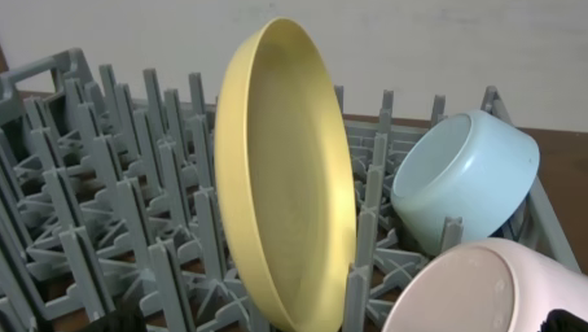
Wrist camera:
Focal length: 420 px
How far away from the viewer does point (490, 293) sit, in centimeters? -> About 16.1 cm
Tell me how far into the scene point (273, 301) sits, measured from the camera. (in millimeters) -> About 179 mm
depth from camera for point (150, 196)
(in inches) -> About 16.6 in
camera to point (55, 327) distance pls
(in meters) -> About 0.298 m
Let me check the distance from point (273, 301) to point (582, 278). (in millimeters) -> About 132 mm
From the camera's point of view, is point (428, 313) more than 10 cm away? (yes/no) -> Yes
